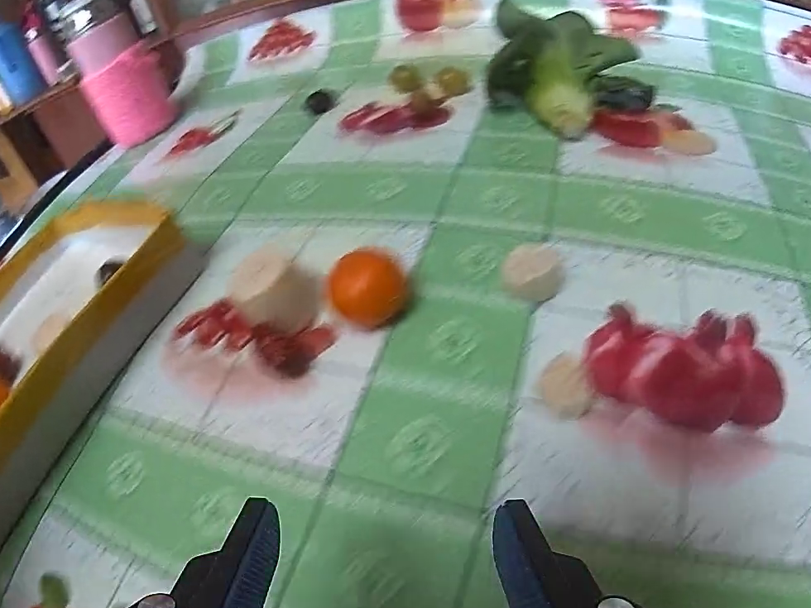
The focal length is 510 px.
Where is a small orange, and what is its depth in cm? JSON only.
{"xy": [367, 280], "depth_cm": 20.3}
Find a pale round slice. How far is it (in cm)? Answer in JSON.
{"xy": [533, 268], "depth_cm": 19.9}
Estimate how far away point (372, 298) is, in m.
0.20
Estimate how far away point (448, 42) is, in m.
0.41
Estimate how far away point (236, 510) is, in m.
0.18
